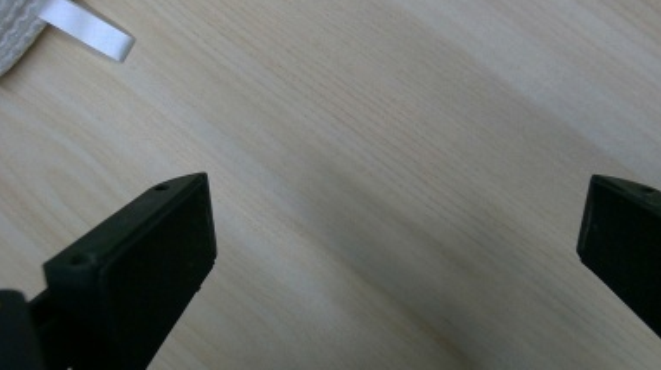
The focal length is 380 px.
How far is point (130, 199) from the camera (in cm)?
13.9
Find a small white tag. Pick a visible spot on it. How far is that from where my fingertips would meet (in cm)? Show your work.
Where the fingertips would meet: pixel (392, 184), depth ≈ 11.2 cm
Small white tag: pixel (61, 11), depth ≈ 13.6 cm
Forward = object depth - fingertip depth = 13.6 - 11.2 = 2.4 cm
Right of the fingertips ≈ -11.9 cm
Down from the fingertips ≈ -6.2 cm
Total distance = √(forward² + right² + down²) = √(2.4² + (-11.9)² + (-6.2)²) = 13.6 cm
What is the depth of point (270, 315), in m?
0.134
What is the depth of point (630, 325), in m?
0.122
